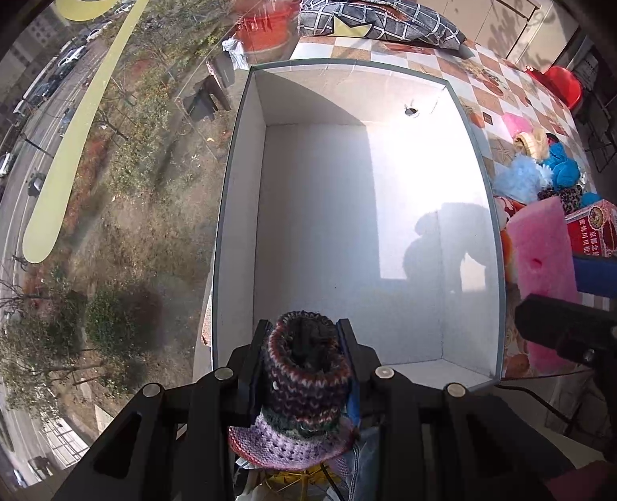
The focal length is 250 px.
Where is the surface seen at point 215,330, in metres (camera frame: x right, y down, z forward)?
(-0.056, 0.047, 0.133)

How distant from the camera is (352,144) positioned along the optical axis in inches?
10.50

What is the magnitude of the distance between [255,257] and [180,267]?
1101 millimetres

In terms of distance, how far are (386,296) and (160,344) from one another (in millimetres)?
1297

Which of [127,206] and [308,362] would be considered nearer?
[308,362]

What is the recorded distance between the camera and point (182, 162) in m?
1.30

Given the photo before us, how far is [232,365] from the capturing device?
3.25 inches

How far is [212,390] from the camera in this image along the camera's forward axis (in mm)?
65

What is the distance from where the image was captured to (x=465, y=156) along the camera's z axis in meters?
0.18

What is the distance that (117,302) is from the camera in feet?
3.72

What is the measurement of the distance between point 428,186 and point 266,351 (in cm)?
25.6

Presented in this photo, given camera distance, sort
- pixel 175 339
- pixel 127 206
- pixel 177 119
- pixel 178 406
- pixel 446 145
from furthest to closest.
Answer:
1. pixel 177 119
2. pixel 127 206
3. pixel 175 339
4. pixel 446 145
5. pixel 178 406

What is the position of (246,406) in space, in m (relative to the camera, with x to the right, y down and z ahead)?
(-0.020, 0.049, 0.064)

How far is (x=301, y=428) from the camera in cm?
6.9

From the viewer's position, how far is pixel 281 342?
87 millimetres

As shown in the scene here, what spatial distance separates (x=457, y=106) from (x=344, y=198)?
0.522 feet

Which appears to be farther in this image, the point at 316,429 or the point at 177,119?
the point at 177,119
